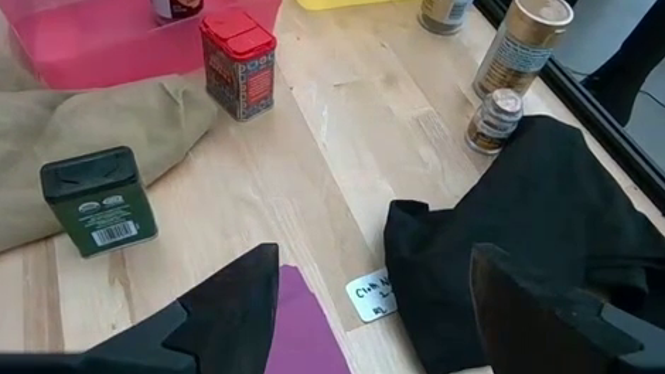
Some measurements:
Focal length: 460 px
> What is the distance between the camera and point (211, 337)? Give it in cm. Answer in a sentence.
The depth of point (211, 337) is 6.3 centimetres.
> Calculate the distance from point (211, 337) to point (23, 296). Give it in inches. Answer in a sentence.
The direct distance between point (211, 337) and point (23, 296) works out to 13.4 inches.
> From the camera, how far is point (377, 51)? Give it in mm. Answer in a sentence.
The depth of point (377, 51) is 542 millimetres.
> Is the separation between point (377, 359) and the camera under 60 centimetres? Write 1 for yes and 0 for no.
1
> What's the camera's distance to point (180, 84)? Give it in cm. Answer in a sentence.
The estimated depth of point (180, 84) from the camera is 42.5 centimetres.
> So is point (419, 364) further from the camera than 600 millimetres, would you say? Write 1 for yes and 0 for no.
0
